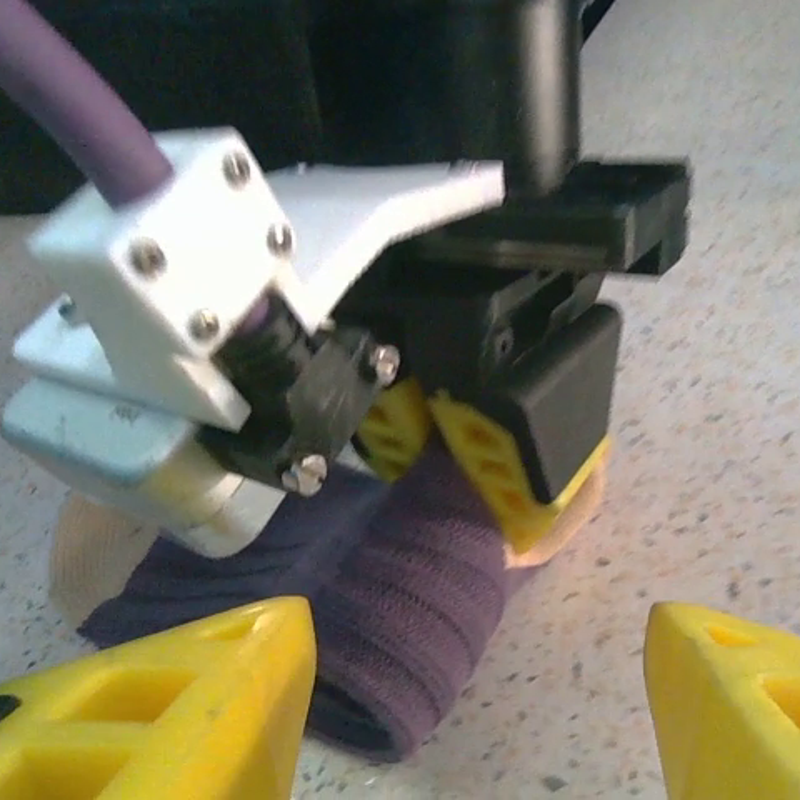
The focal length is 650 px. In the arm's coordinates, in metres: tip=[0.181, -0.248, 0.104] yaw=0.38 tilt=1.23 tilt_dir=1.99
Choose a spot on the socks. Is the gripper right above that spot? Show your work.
Socks: pixel (412, 592)
Spot straight below the gripper: (511, 790)
Offset right in the picture ≈ -0.019 m
Offset up in the picture ≈ 0.029 m
Picture right, in the arm's axes = (cos(yaw), sin(yaw)) = (cos(0.38), sin(0.38)) = (0.929, 0.371)
Picture up, in the arm's axes = (-sin(yaw), cos(yaw)) = (-0.371, 0.929)
Move = offset right * picture right + offset up * picture up = -0.019 * (0.929, 0.371) + 0.029 * (-0.371, 0.929) = (-0.028, 0.020) m
New position = tip + move = (0.181, -0.248) + (-0.028, 0.020) = (0.153, -0.228) m
Length of the move = sqrt((-0.028)^2 + 0.020^2) = 0.034 m
Lined up (within 0.02 m)? 0.034 >= 0.02, so no
